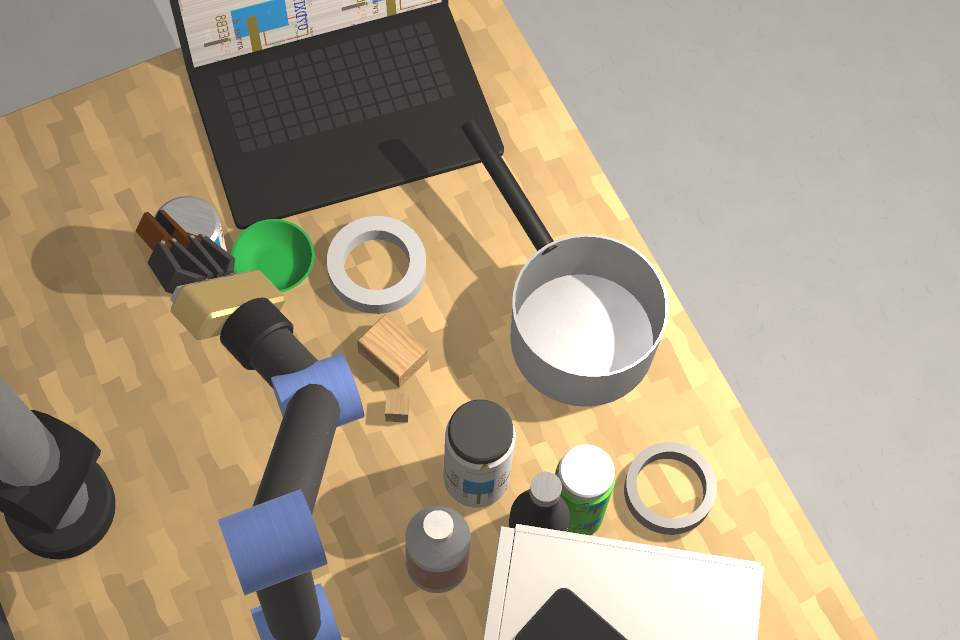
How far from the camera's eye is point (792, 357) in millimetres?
2875

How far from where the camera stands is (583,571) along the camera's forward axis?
160.6cm

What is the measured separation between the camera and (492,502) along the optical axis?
184.1cm

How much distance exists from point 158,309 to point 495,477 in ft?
1.48

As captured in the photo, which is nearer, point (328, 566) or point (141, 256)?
point (328, 566)

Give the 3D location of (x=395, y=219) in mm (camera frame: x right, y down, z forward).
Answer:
(-97, -116, 1962)

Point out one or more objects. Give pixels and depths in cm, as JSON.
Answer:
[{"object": "jar", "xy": [586, 486], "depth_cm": 171.1}, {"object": "bowl", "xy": [275, 252], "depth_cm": 196.2}]

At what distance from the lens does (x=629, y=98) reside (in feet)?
10.08

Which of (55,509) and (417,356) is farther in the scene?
(417,356)

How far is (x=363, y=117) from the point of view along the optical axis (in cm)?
203.0

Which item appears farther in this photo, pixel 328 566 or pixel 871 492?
pixel 871 492

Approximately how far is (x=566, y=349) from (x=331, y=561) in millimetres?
357

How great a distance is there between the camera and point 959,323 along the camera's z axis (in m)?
2.91

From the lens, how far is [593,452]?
5.662ft

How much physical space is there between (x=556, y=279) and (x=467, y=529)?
357mm

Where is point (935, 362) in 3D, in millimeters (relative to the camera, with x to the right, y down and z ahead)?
(770, 72, 2880)

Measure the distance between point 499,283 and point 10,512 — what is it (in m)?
0.60

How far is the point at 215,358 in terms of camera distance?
191.0 centimetres
